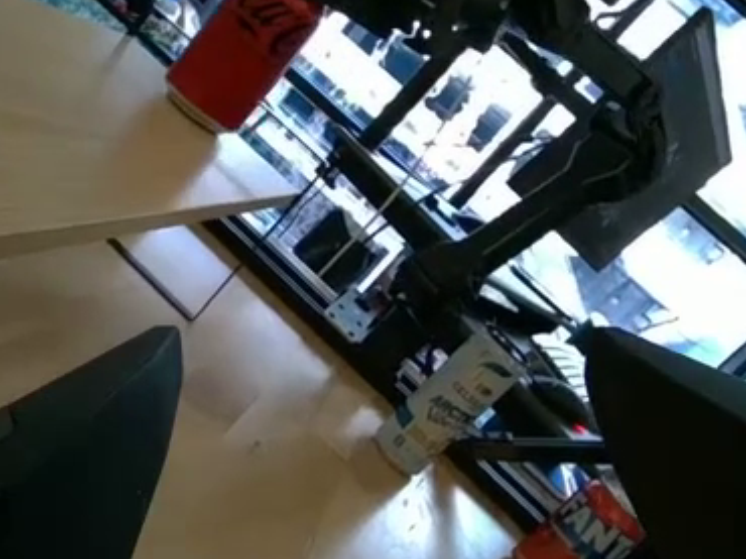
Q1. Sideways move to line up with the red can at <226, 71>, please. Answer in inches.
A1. Roughly 3.0 in to the left for the red can at <226, 71>.

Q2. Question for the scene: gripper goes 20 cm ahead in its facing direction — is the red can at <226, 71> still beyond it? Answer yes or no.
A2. yes

